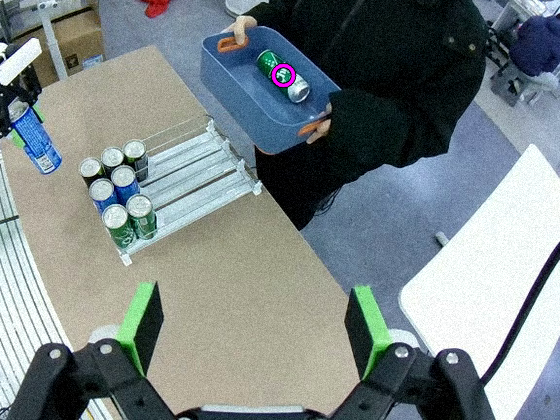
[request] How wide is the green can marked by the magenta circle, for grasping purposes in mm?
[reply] 53
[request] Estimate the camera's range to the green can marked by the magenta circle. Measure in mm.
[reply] 717
